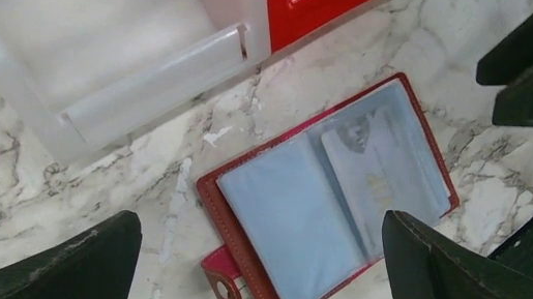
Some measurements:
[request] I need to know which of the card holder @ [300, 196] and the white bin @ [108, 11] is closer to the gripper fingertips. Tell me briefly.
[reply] Looks like the card holder.
